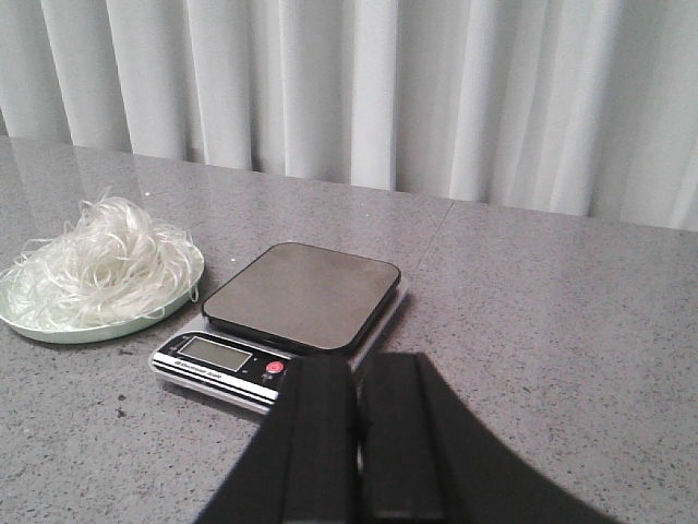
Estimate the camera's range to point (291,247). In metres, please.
0.534

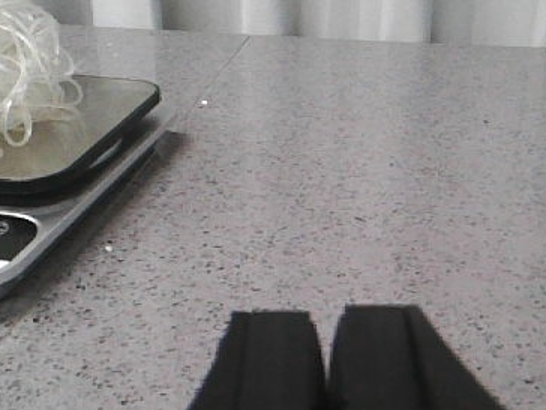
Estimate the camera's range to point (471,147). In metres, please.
0.451

